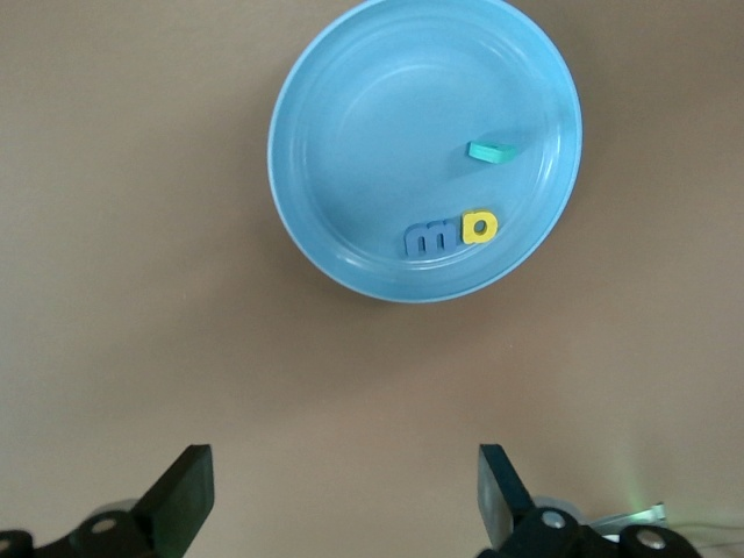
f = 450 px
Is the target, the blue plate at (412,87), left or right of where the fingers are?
right
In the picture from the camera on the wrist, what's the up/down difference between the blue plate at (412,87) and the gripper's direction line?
up: 17.2cm
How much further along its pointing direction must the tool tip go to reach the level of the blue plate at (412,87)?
roughly 12.5cm
